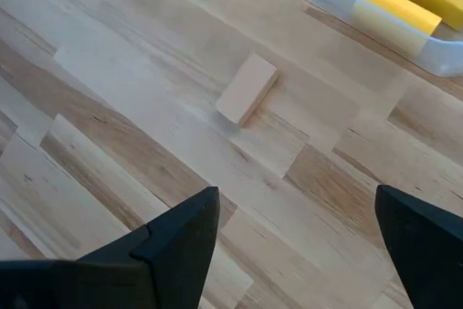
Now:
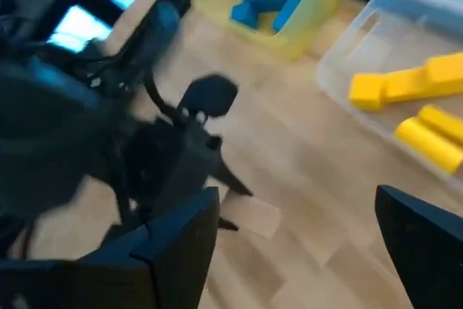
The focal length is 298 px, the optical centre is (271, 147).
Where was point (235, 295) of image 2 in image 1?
hidden
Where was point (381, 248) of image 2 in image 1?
[347, 146]
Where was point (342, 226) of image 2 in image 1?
[300, 129]
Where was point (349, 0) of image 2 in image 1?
out of view
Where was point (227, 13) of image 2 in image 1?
out of view
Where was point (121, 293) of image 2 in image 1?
on the gripper
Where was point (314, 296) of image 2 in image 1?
[276, 215]
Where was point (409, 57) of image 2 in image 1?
out of view
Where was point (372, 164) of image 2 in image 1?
[327, 50]
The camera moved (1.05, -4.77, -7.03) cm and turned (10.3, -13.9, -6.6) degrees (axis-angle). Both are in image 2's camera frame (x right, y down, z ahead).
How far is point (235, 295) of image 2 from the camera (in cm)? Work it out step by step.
In image 1: hidden, so can't triangulate
Depth by eye ~ 35.0 cm
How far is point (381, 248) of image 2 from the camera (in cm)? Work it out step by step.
In image 1: (347, 146)
Lens distortion: small
Without the rotation = (347, 146) rotated by (-10.3, 13.9, 6.6) degrees = (430, 217)
Parallax in x = 430 - 381 = 49 px
Pixels from centre = 430 - 271 = 159 px
Depth = (focal length * move right - pixels from centre * move ahead) / parallax = (298 * 1.05 - 159 * (-7.03)) / 49 = (312.9 - (-1117.77)) / 49 = 1430.67 / 49 = 29.2 cm
